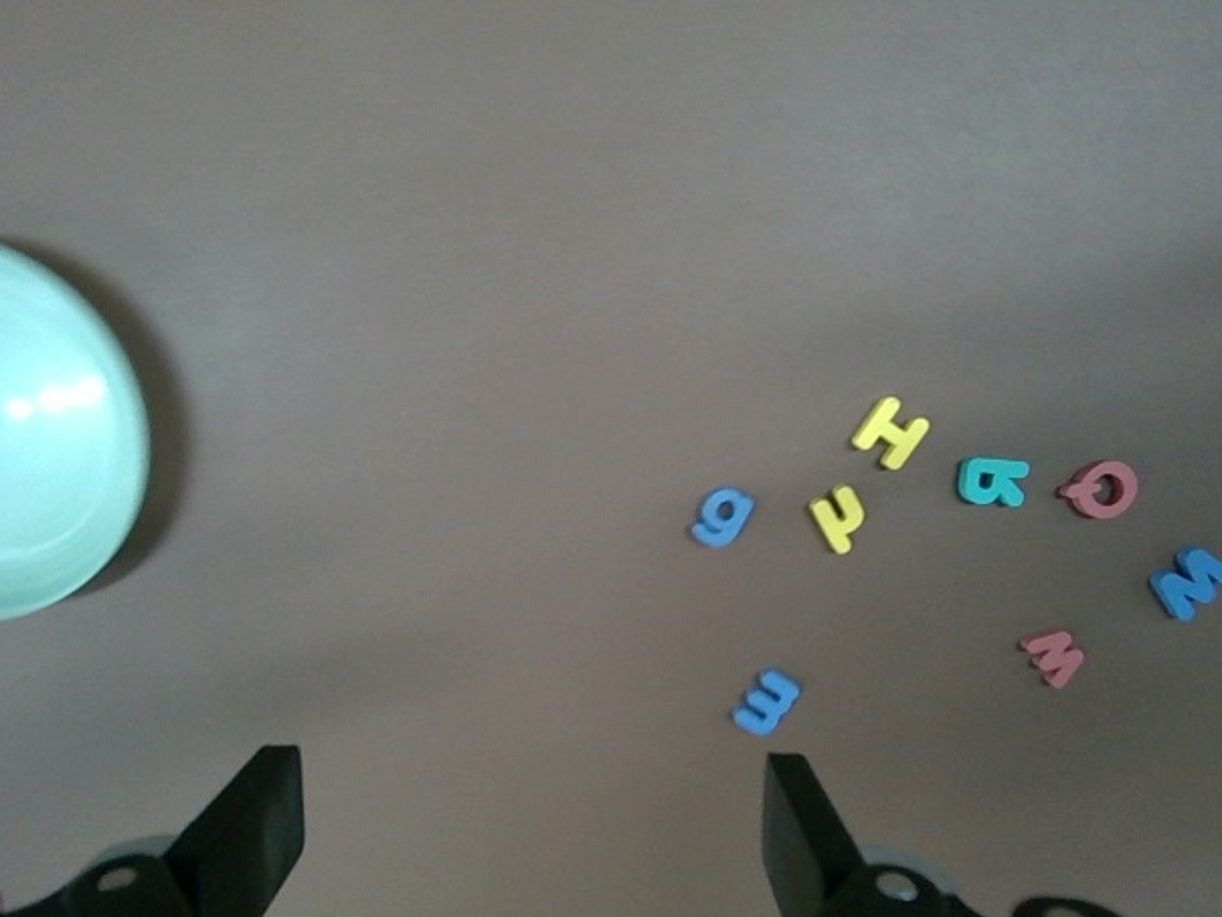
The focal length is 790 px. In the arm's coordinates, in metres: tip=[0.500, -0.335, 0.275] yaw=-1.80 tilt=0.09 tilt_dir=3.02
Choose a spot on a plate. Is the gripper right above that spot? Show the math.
Plate: pixel (37, 399)
Where the gripper would land: (561, 520)
Error right in the image ≈ -0.275 m
Error up in the image ≈ 0.073 m
Image right, in the arm's axes = (cos(yaw), sin(yaw)) = (cos(-1.80), sin(-1.80)) = (-0.227, -0.974)
Image up, in the arm's axes = (-sin(yaw), cos(yaw)) = (0.974, -0.227)
Move = error right × image right + error up × image up = -0.275 × (-0.227, -0.974) + 0.073 × (0.974, -0.227) = (0.134, 0.251) m
Goal = tip + move = (0.500, -0.335) + (0.134, 0.251) = (0.634, -0.084) m
Distance to move = √(0.134² + 0.251²) = 0.285 m
Lined up (within 0.02 m)? 0.285 ≥ 0.02, so no
